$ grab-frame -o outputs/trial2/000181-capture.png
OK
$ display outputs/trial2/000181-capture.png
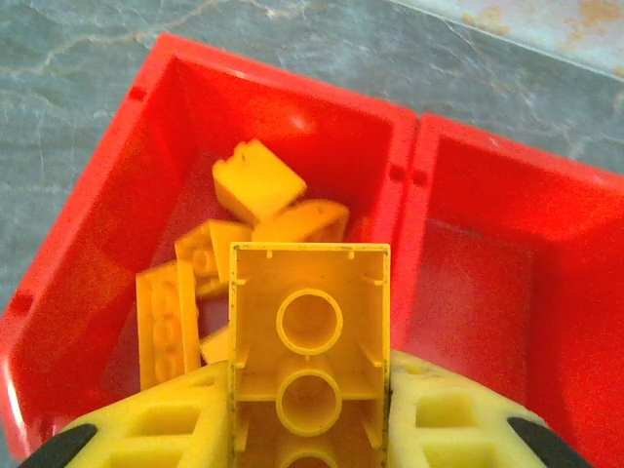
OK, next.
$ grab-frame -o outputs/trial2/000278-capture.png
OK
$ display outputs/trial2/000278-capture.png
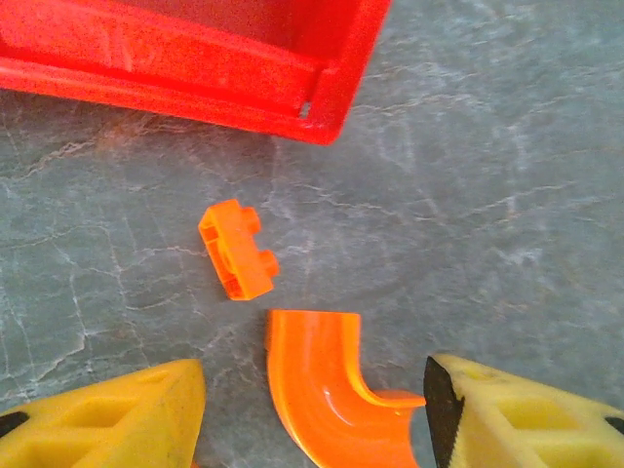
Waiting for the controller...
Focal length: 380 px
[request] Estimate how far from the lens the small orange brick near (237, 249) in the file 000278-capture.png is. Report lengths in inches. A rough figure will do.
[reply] 5 inches
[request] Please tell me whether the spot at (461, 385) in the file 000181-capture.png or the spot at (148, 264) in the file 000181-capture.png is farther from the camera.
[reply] the spot at (148, 264) in the file 000181-capture.png
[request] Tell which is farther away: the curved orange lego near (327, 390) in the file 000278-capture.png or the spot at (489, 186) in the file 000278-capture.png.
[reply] the spot at (489, 186) in the file 000278-capture.png
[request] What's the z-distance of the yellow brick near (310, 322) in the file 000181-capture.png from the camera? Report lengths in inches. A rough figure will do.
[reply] 3 inches
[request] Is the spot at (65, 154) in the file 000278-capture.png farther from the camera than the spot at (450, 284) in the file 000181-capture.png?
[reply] no
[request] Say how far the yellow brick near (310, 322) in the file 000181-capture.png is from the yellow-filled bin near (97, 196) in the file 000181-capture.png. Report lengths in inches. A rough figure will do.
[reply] 4 inches
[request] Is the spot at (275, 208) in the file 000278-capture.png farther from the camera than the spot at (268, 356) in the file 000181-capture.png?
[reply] yes
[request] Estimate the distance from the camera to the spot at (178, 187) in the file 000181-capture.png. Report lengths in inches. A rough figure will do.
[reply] 8 inches
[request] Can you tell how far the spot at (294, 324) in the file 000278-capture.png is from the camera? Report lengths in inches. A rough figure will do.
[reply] 6 inches
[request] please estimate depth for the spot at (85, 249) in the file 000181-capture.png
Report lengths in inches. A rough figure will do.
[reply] 6 inches
